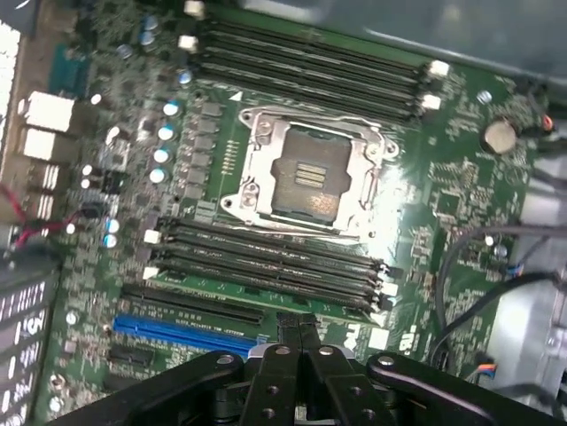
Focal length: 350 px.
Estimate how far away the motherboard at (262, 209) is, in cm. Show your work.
Physical span ≈ 29.3 cm
Edge pixels: (68, 212), (521, 206)
Apparent span = √((521 - 68)² + (212 - 206)²) = 453 px
Depth = focal length × physical span / apparent span = 350 × 29.3 / 453 = 22.6 cm
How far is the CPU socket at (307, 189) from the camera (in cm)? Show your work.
Physical span ≈ 7.5 cm
Edge pixels: (302, 234), (317, 115)
Apparent span = √((317 - 302)² + (234 - 115)²) = 120 px
Depth = focal length × physical span / apparent span = 350 × 7.5 / 120 = 21.9 cm
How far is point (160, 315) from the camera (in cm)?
22.3
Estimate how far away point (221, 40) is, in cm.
21.1
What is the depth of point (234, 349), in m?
0.219
